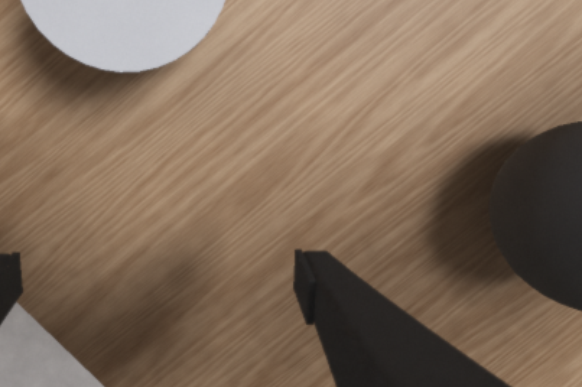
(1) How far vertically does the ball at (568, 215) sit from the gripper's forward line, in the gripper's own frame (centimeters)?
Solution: 0.2 cm up
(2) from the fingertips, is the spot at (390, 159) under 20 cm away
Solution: yep
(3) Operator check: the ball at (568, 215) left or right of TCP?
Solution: right
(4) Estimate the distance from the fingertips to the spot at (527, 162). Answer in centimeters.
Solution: 13.0 cm
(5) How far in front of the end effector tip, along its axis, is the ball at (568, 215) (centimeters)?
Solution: 2.7 cm
